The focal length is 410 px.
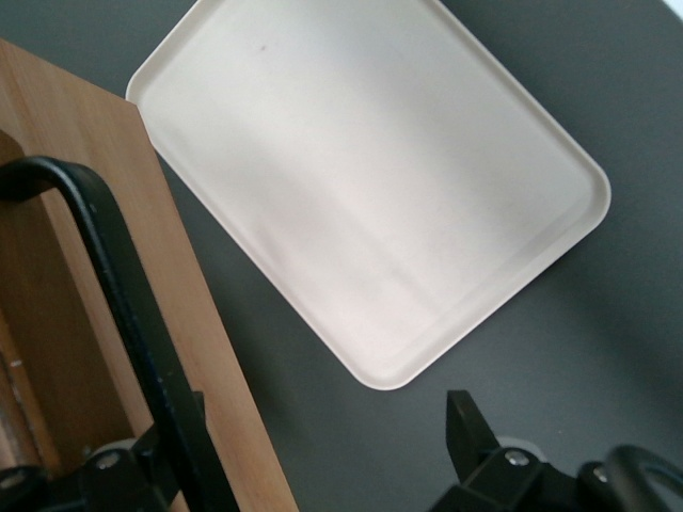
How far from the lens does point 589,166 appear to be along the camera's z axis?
1.094 ft

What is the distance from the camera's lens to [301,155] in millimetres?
374

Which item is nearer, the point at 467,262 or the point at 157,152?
the point at 467,262

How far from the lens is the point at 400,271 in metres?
0.37

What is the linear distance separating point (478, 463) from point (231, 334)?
0.33 m

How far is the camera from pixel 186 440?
4.32 inches

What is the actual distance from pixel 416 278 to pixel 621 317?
0.566ft

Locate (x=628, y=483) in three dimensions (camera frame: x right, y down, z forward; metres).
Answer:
(0.058, 0.047, 0.084)

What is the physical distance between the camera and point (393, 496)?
0.38 metres

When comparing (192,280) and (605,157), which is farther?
(605,157)

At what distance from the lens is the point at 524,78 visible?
0.34 meters

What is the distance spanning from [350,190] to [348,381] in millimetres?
176

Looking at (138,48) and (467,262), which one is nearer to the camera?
(467,262)

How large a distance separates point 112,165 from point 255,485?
0.17m

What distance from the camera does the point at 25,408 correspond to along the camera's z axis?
11.5 cm

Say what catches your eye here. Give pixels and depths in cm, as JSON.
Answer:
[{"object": "handle", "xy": [117, 288], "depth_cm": 10.8}]

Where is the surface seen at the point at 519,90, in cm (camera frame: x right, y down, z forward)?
(14.2, -13.7, 33.7)

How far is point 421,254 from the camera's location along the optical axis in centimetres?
36.3
